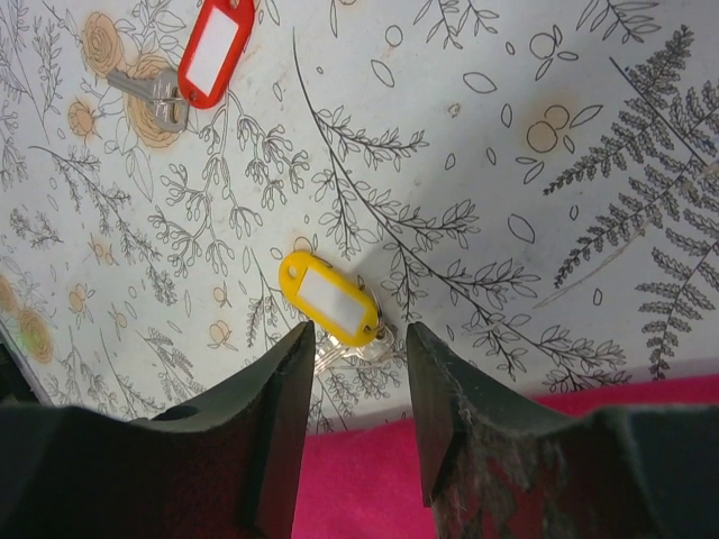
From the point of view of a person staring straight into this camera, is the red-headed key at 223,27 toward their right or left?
Right.
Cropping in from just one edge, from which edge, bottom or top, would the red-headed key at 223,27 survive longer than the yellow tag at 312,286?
Bottom.
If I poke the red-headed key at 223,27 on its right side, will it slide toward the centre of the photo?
No.
